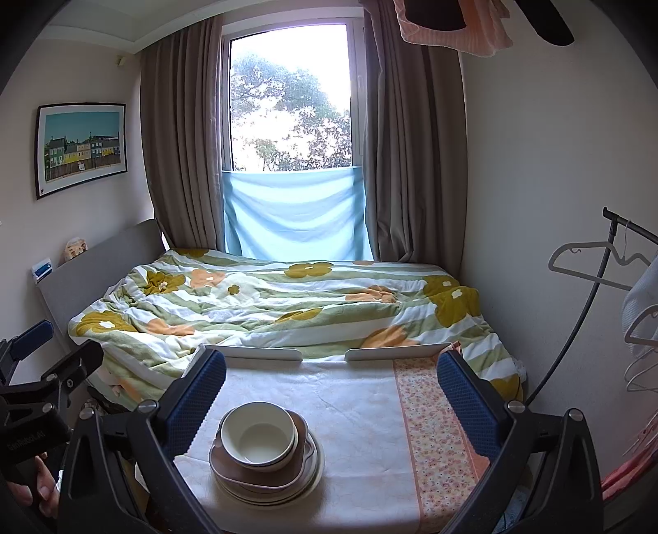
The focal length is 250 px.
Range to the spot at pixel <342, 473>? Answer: ~33.5 centimetres
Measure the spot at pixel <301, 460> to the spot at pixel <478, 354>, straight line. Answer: ~76.1 centimetres
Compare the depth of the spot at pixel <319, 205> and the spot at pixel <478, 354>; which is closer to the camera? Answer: the spot at pixel <478, 354>
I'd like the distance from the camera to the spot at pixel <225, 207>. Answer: ~173.9 centimetres
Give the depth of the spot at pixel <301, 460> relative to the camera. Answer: ~28.6 centimetres
